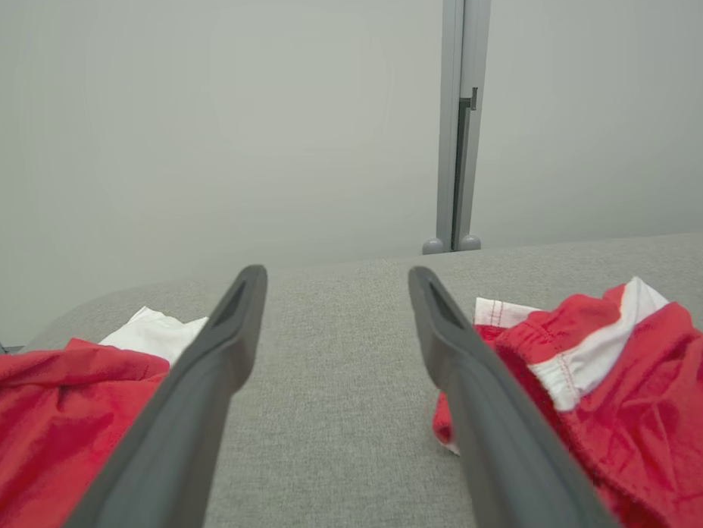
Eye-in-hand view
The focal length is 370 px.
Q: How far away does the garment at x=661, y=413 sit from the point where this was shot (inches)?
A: 6.6 in
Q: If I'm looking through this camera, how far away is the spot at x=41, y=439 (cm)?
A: 19.4 cm
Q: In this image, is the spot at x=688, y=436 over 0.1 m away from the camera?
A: yep
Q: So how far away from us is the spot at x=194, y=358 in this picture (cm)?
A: 7.3 cm
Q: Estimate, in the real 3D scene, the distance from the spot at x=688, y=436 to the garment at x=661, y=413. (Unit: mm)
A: 19 mm
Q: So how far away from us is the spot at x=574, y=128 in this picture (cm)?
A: 60.2 cm
